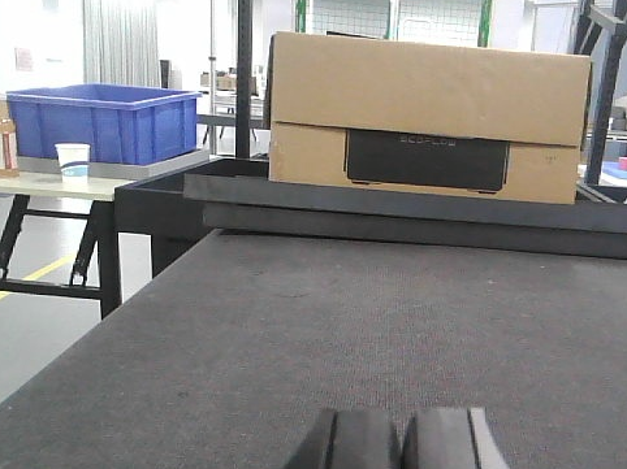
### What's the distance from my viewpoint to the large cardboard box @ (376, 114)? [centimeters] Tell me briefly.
Roughly 90.6 centimeters from the viewpoint.

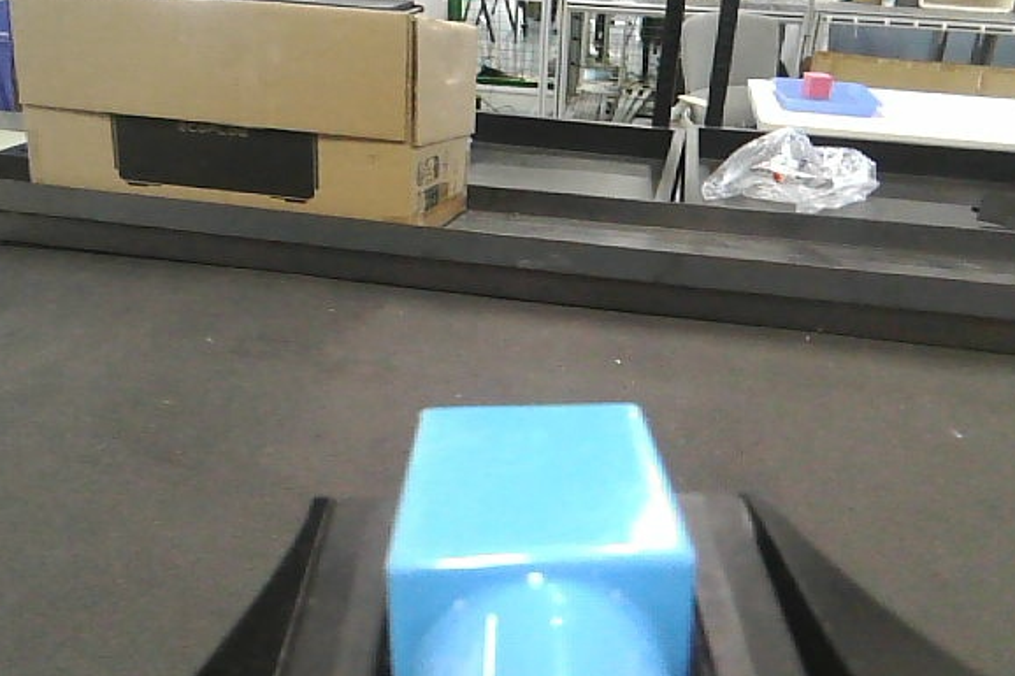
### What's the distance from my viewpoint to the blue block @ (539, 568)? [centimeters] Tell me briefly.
Roughly 8.5 centimeters from the viewpoint.

